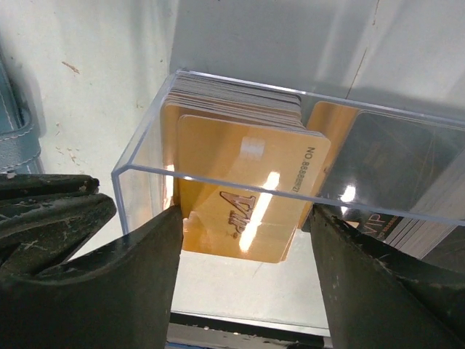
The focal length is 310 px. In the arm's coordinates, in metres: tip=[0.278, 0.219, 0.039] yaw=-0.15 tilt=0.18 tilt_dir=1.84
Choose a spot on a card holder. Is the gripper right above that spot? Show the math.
Card holder: pixel (6, 152)
Going straight down, the gripper lands at: (246, 211)
Error right in the picture ≈ -0.107 m
Error up in the picture ≈ 0.028 m
Picture right, in the arm's axes = (cos(yaw), sin(yaw)) = (cos(-0.15), sin(-0.15)) = (0.989, -0.149)
Picture up, in the arm's axes = (-sin(yaw), cos(yaw)) = (0.149, 0.989)
Move = error right × picture right + error up × picture up = -0.107 × (0.989, -0.149) + 0.028 × (0.149, 0.989) = (-0.102, 0.044) m
New position = tip + move = (0.278, 0.219) + (-0.102, 0.044) = (0.176, 0.263) m
Distance to move = √((-0.102)² + 0.044²) = 0.111 m
Lined up (within 0.02 m)? 0.111 ≥ 0.02, so no
